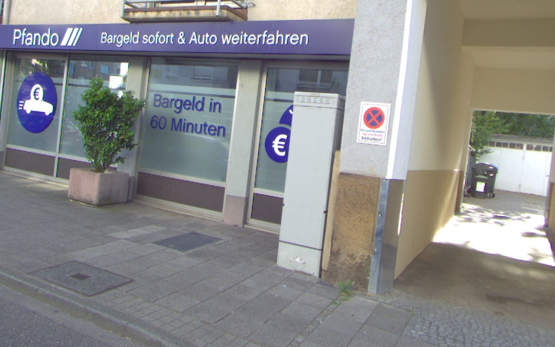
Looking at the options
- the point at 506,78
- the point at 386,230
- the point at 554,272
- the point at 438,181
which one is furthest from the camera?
the point at 506,78

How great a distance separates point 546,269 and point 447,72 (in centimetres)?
321

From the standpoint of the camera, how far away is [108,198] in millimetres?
7156

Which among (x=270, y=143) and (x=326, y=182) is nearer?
(x=326, y=182)

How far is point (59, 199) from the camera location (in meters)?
7.41

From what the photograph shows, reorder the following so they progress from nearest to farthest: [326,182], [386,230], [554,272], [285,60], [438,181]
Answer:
1. [386,230]
2. [326,182]
3. [285,60]
4. [554,272]
5. [438,181]

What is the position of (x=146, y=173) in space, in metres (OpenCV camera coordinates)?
(-2.25, 0.00, 7.78)

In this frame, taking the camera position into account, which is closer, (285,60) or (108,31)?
(285,60)

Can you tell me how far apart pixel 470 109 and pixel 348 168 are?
34.8 ft

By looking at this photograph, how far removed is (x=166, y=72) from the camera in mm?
8728

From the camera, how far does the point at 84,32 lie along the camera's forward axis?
7636mm

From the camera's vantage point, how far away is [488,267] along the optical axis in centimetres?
676

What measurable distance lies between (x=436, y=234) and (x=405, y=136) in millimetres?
4654

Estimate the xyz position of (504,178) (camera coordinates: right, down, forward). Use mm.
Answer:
(12985, 264, 27372)

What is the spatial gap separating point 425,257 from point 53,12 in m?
7.94

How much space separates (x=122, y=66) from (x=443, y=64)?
656 centimetres

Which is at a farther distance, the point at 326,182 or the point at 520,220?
the point at 520,220

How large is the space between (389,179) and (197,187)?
3.60m

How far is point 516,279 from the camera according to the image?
20.4ft

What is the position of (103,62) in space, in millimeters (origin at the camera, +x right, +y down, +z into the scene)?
(-3701, -2256, 9533)

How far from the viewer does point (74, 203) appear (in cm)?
723

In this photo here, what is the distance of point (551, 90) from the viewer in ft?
42.5

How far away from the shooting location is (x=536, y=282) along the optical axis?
621cm
